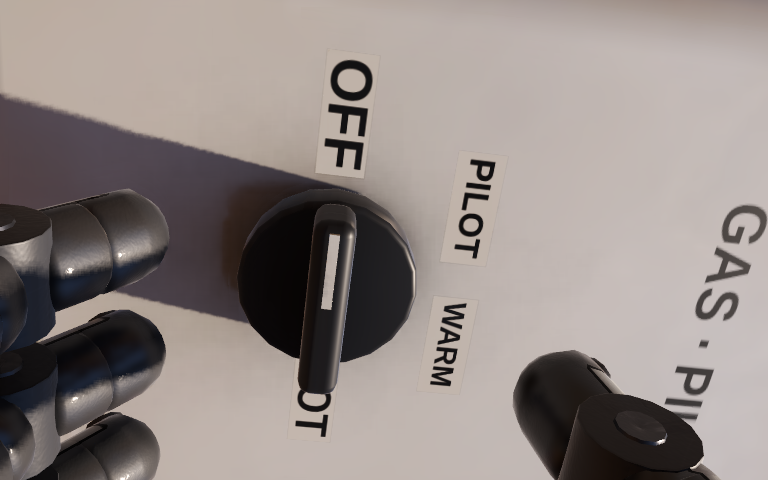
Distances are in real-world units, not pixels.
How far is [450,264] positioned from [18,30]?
110mm

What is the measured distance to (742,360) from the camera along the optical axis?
0.191m

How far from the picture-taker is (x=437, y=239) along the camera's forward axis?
174mm

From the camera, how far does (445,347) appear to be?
7.29 inches

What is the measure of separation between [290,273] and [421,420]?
0.061 metres

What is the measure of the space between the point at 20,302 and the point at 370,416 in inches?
4.56

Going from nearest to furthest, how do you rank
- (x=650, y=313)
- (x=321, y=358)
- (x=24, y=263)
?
(x=24, y=263) < (x=321, y=358) < (x=650, y=313)

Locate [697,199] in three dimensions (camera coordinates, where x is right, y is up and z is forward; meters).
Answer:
(0.076, 0.010, 0.173)

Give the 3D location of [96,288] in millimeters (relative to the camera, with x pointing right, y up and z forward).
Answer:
(-44, -7, 109)

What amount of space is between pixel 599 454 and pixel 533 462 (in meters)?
0.100

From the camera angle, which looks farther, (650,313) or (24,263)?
(650,313)

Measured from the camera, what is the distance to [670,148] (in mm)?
168

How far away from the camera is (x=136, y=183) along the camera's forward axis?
16.6 centimetres

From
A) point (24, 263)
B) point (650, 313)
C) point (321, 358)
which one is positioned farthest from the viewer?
point (650, 313)

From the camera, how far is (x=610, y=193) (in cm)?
17.2

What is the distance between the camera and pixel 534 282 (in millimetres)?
180

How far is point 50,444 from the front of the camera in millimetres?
110

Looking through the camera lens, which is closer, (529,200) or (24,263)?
(24,263)

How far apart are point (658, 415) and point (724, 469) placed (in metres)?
0.110

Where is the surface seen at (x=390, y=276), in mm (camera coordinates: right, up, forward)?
(2, -8, 164)

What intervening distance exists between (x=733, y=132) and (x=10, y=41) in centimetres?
16.4

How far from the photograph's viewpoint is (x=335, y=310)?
151mm

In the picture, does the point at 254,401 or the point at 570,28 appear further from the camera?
the point at 254,401
